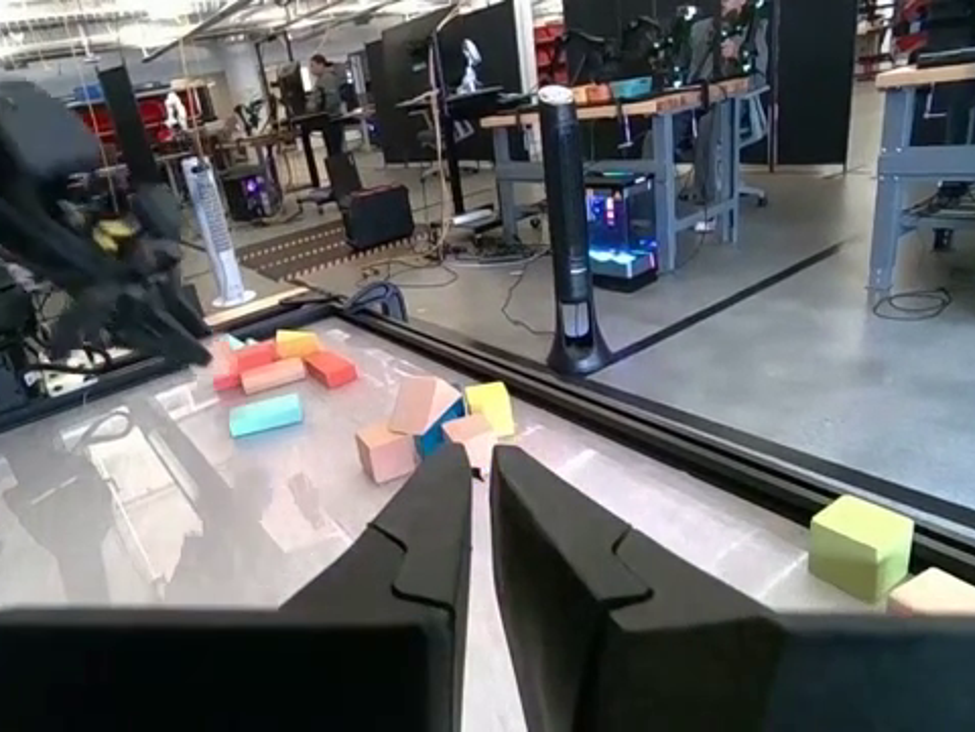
If the photo were rotated 180 degrees, which side of the green block near (x=862, y=535) would the yellow block near (x=486, y=397) be on, left or right?
=> right
If the yellow block near (x=486, y=397) were stacked directly on top of the green block near (x=862, y=535), which way would the yellow block near (x=486, y=397) have to shift sideways in the image: right or left?
=> right
